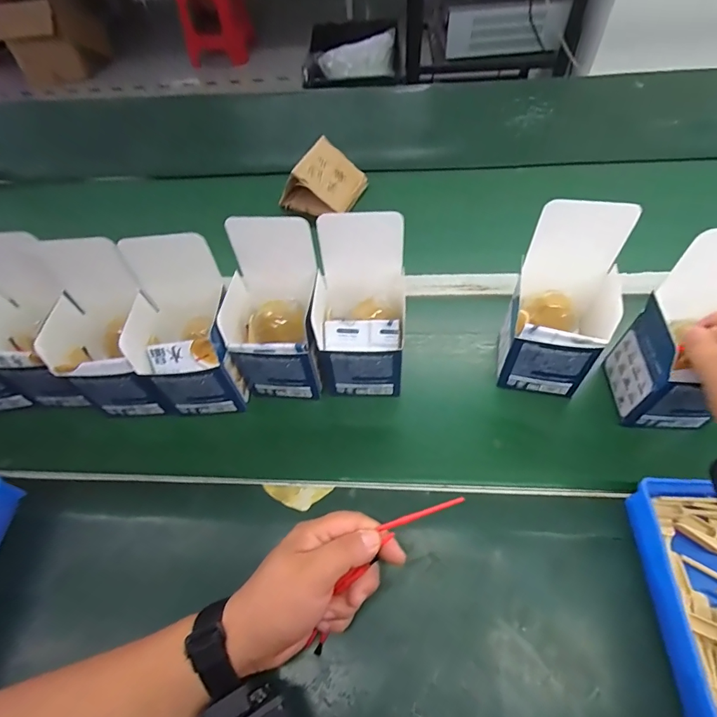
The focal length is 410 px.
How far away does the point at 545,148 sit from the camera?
29.86 inches

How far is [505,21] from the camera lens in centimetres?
167.1

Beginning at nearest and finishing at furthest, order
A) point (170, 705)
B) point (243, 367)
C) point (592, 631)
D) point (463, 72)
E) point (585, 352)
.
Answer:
point (170, 705) → point (592, 631) → point (585, 352) → point (243, 367) → point (463, 72)

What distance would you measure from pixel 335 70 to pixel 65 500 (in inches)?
102.37

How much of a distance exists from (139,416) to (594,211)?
1.673 ft

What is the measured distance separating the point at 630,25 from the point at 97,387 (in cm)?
216.1

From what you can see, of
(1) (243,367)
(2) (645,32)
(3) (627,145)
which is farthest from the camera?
(2) (645,32)

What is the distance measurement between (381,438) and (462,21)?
6.414 ft

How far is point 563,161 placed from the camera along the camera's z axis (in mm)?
749

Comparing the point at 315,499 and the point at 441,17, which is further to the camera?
the point at 441,17

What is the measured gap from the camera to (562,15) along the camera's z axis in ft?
5.425

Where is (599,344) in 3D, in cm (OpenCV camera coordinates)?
(22.2, -1.2, 38.0)

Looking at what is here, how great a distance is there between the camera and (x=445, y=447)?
18.78 inches

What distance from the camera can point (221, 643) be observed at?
0.922 ft

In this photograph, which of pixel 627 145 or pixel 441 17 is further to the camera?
pixel 441 17

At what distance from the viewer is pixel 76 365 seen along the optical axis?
0.406 meters

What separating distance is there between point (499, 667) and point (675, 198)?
2.589 ft

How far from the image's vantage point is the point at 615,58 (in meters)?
1.647

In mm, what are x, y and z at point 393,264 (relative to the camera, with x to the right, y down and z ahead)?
(34, -93, 409)

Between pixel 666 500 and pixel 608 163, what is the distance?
2.032 feet

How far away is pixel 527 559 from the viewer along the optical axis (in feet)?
1.187

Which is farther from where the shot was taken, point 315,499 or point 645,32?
point 645,32

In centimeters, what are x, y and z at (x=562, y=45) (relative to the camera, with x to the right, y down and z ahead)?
(85.1, -130.6, 172.2)
